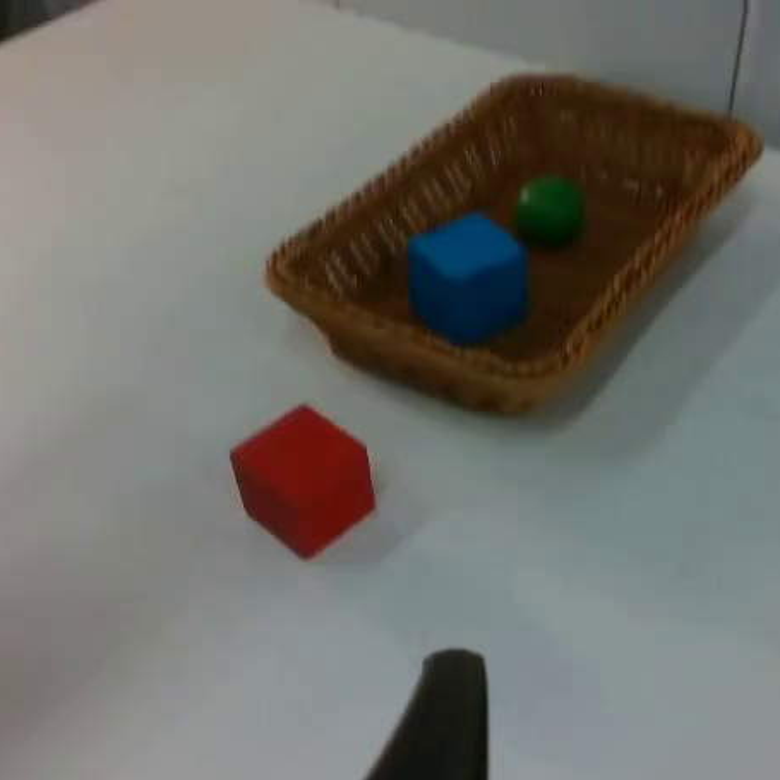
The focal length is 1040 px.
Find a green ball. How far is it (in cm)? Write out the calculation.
Pixel: (552, 201)
Edge pixels: (549, 177), (549, 246)
Apparent size = 246 − 177 = 69 px
True size ≈ 4.2 cm
Distance = focal length × true size ÷ apparent size = 1040 × 4.2 ÷ 69 = 63.3 cm
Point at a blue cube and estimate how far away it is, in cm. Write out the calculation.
Pixel: (468, 266)
Edge pixels: (410, 279), (527, 279)
Apparent size = 527 − 410 = 117 px
True size ≈ 6.7 cm
Distance = focal length × true size ÷ apparent size = 1040 × 6.7 ÷ 117 = 59.6 cm
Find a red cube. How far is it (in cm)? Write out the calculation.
Pixel: (300, 470)
Edge pixels: (266, 428), (344, 530)
Apparent size = √((344 − 266)² + (530 − 428)²) = 128 px
True size ≈ 6.3 cm
Distance = focal length × true size ÷ apparent size = 1040 × 6.3 ÷ 128 = 51.2 cm
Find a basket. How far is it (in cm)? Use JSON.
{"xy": [652, 163], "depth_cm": 70.9}
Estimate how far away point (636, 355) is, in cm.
61.5
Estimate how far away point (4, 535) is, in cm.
53.2
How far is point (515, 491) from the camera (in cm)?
54.1
